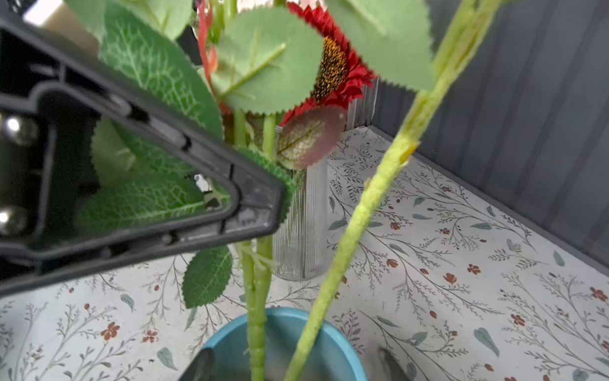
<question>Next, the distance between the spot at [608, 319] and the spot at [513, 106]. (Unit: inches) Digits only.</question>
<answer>11.9</answer>
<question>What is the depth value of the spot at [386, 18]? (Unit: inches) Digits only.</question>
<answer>3.1</answer>
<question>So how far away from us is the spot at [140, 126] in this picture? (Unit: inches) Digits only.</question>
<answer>3.3</answer>
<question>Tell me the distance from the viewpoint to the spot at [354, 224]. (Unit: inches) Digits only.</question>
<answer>5.0</answer>
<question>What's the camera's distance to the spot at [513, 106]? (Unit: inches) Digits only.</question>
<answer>21.4</answer>
